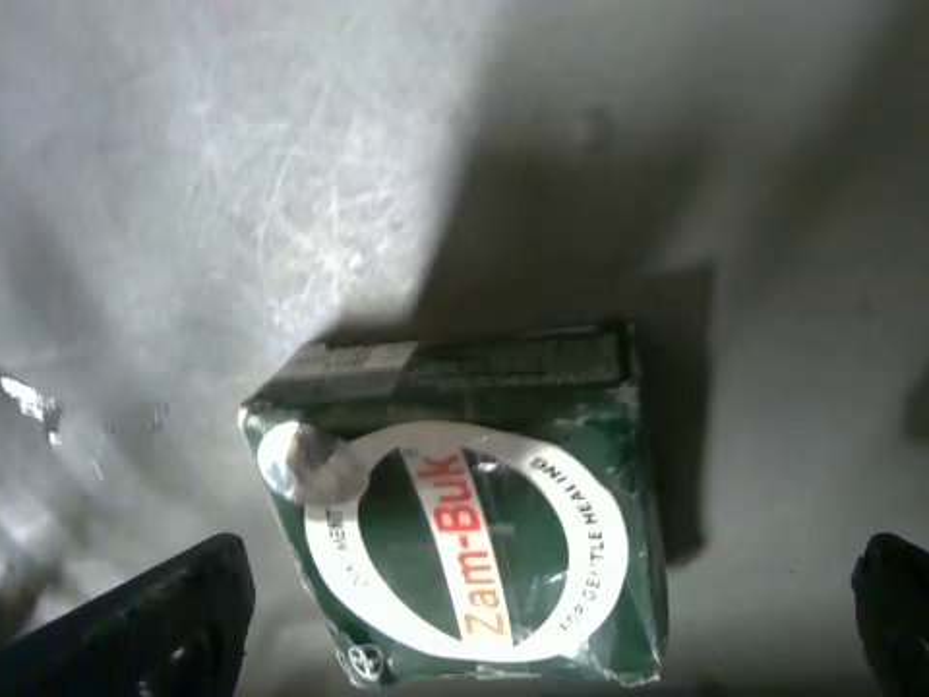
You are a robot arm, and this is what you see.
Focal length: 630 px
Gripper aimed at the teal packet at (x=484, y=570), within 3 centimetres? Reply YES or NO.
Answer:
YES
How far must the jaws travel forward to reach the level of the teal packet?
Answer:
0.6 centimetres
